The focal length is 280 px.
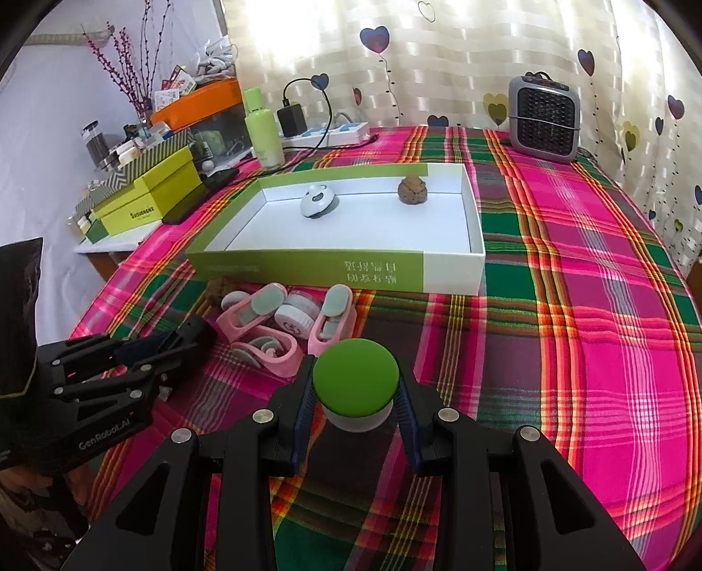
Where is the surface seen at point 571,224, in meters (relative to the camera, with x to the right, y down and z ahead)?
(0.217, -0.062, 0.203)

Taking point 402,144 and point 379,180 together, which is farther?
point 402,144

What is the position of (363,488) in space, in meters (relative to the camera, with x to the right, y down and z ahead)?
(0.006, 0.094, 0.103)

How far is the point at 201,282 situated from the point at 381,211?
19.0cm

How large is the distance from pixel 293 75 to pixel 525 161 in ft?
1.81

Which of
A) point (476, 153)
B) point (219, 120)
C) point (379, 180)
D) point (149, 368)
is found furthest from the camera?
point (219, 120)

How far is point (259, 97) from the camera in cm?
35.7

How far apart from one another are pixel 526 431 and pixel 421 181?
9.19 inches

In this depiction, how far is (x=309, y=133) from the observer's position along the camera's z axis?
48.5 centimetres

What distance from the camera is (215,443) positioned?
6.7 centimetres

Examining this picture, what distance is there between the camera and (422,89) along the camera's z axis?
454 mm

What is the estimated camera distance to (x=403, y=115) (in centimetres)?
51.5

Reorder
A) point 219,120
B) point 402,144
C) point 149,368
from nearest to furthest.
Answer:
point 149,368
point 402,144
point 219,120

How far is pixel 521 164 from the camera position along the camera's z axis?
12.22 inches

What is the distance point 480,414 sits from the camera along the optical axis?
11.7 cm

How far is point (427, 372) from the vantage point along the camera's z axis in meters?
0.14

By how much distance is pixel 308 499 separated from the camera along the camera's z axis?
0.335 ft

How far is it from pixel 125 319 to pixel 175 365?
0.569ft

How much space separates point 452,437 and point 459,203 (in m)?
0.23

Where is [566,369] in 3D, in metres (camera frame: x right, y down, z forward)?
(0.123, 0.047, 0.117)

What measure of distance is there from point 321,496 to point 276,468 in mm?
63

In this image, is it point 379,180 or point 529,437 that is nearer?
point 529,437

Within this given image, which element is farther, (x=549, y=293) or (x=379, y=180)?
(x=379, y=180)
